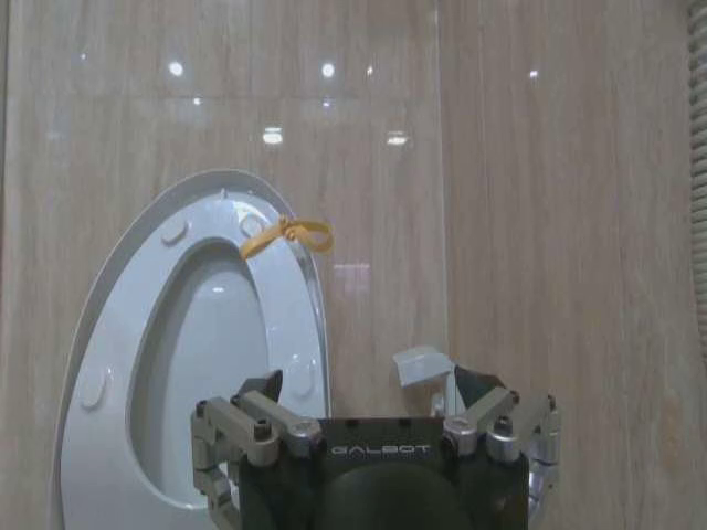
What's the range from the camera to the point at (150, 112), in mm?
~906 millimeters
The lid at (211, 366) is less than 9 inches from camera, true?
nope
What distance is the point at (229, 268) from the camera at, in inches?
~23.7 inches
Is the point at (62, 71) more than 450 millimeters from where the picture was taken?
yep
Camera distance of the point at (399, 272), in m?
~0.936 meters
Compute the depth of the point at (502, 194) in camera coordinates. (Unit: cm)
~63.8 centimeters
